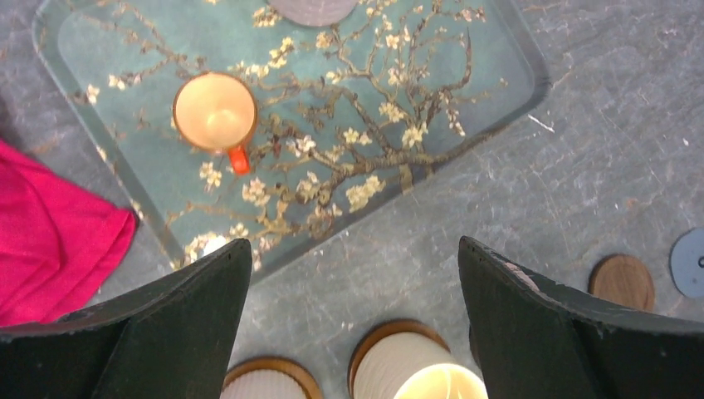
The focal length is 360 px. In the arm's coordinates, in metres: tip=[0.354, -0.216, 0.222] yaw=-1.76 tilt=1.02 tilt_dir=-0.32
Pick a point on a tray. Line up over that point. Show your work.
Tray: pixel (384, 89)
Spot straight below the gripper: (312, 245)
Offset right in the image ≈ 0.073 m
Offset up in the image ≈ 0.160 m
Image right, in the arm's axes = (cos(yaw), sin(yaw)) = (cos(-1.76), sin(-1.76)) = (-0.188, -0.982)
Image up, in the arm's axes = (-sin(yaw), cos(yaw)) = (0.982, -0.188)
Move = offset right × image right + offset up × image up = 0.073 × (-0.188, -0.982) + 0.160 × (0.982, -0.188) = (0.143, -0.102) m
Goal = tip + move = (0.354, -0.216) + (0.143, -0.102) = (0.497, -0.318) m
Length of the move = √(0.143² + (-0.102)²) = 0.176 m
Lined up already (within 0.02 m)? 0.176 ≥ 0.02, so no
